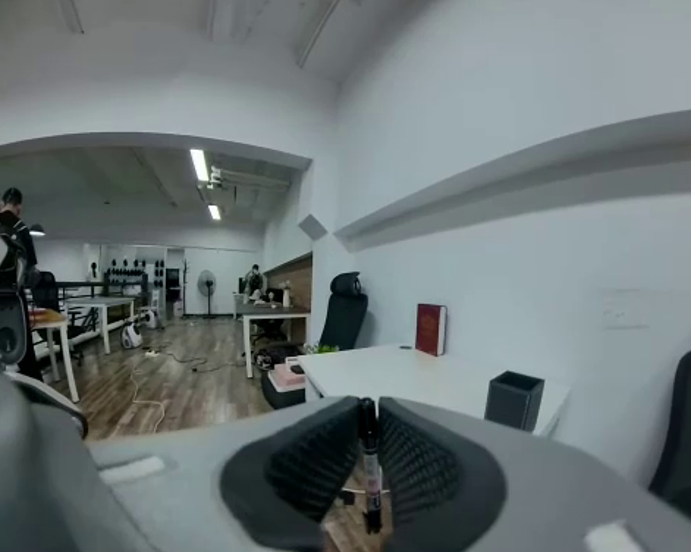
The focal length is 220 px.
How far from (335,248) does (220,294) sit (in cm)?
514.5

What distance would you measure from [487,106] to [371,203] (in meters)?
0.771

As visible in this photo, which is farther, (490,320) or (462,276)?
(462,276)

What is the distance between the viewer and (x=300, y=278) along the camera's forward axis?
3253mm

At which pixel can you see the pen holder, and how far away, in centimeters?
(517, 400), 29.2 centimeters

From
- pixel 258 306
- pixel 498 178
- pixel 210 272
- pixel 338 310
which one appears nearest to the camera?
pixel 498 178

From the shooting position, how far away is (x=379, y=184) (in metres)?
1.201

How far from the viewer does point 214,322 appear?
17.760 feet

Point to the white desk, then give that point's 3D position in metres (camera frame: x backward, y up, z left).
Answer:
(398, 372), at (-0.718, -0.337, -0.181)

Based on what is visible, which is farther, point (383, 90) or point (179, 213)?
point (179, 213)

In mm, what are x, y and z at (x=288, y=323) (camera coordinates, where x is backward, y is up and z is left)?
(-3780, -821, 1004)

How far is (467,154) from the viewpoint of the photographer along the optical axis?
0.683 m

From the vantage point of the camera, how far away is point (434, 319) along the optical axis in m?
0.899

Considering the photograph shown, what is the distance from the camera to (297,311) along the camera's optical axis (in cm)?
264.3

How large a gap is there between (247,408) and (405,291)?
163.7 centimetres

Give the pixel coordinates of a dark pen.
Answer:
(370, 479)

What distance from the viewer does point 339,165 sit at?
1741mm

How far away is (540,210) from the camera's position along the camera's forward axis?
574 millimetres

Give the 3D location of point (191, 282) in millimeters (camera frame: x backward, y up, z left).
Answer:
(-5478, -139, 4183)

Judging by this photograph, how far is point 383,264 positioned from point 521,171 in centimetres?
91.9
